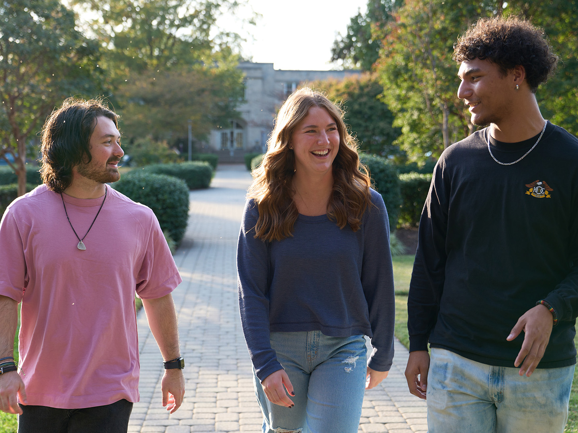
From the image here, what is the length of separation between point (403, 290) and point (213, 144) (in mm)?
52875

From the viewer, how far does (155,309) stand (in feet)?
8.54

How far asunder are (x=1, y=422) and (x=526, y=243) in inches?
150

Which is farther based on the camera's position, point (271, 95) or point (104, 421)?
point (271, 95)

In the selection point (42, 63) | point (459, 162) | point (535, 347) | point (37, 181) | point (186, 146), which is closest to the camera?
point (535, 347)

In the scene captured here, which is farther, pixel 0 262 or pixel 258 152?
pixel 258 152

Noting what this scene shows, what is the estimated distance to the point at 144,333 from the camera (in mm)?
6812

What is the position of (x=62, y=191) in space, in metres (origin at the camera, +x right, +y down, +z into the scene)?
(-0.91, -0.10, 2.39)

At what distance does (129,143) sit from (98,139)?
1319 inches

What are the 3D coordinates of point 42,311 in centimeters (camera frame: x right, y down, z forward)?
(-94, 36, 226)

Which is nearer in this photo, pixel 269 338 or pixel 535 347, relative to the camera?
pixel 535 347

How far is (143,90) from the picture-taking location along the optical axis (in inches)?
1243

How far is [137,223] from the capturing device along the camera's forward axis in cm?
247

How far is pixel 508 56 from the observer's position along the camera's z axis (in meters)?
2.24

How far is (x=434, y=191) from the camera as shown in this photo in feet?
8.40

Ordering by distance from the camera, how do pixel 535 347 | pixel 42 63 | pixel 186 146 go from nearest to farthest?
pixel 535 347
pixel 42 63
pixel 186 146

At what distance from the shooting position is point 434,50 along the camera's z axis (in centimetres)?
1345

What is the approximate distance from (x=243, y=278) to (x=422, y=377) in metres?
0.86

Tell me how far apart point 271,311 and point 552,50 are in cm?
159

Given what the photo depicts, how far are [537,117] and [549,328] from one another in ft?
2.64

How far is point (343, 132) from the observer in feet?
8.77

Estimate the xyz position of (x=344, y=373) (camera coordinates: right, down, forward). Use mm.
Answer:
(231, 648, 2461)

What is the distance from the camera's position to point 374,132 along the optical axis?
28168 mm
